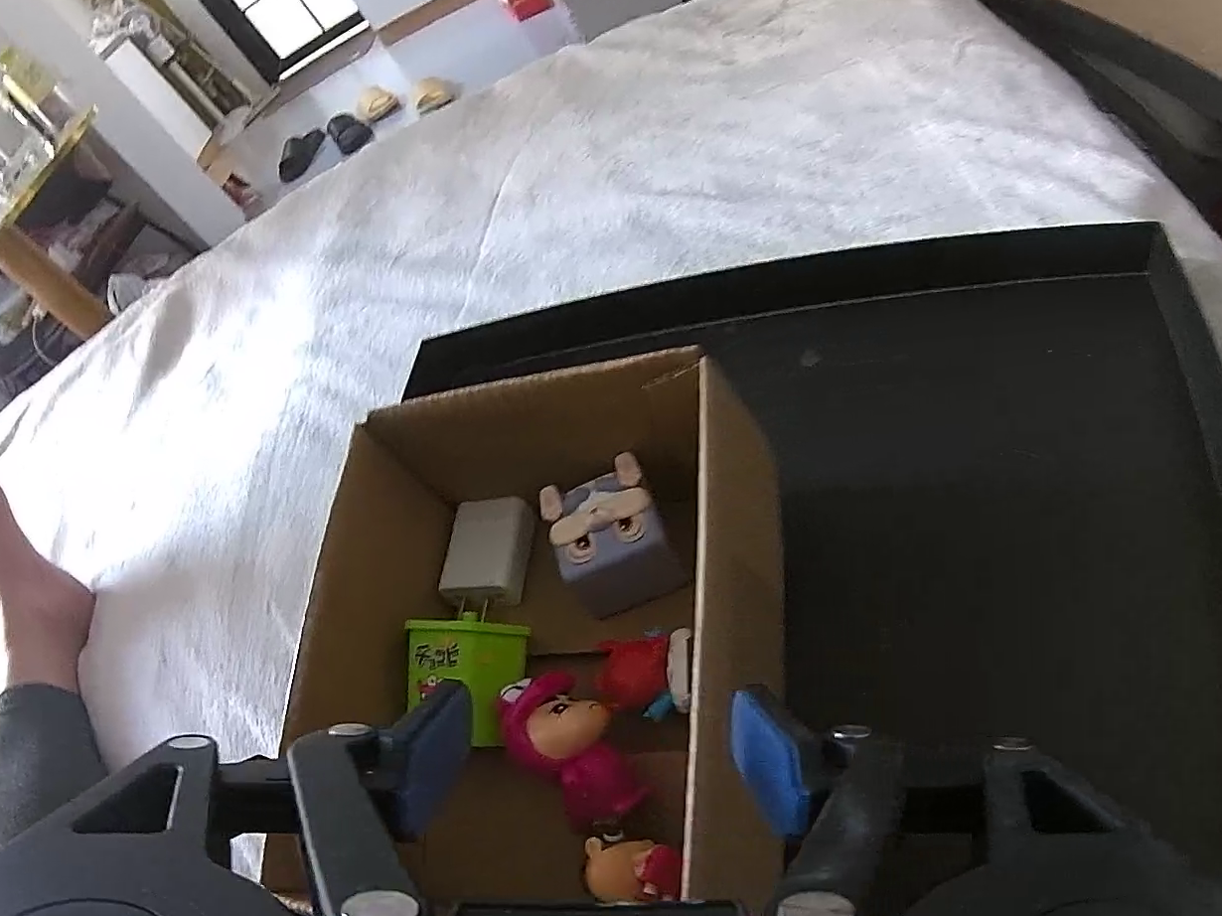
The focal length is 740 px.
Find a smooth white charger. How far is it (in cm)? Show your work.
Pixel: (486, 550)
Endpoints: (448, 542), (529, 560)
Span in pixels = sqrt((529 - 448)^2 + (560 - 542)^2) = 83 px
True span: about 3.8 cm
Depth = focal length * true span / span in pixels = 740 * 3.8 / 83 = 33.9 cm
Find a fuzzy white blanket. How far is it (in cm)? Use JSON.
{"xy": [680, 113], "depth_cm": 47.8}
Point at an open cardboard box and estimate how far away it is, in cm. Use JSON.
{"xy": [739, 560], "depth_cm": 22.0}
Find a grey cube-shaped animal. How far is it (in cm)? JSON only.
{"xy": [615, 550], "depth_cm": 26.9}
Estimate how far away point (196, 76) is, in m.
2.368
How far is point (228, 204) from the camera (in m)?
1.732
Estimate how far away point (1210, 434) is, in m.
0.225
